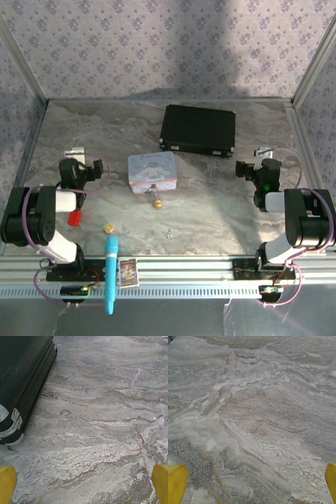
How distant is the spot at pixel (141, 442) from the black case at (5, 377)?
16.9 cm.
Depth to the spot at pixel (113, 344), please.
31.8 cm.
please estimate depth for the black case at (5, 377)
13.8 cm.
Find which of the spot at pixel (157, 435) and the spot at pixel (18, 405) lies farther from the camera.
The spot at pixel (157, 435).
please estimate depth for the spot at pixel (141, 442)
16.9 cm.
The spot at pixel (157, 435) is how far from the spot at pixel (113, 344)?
24.3 cm.
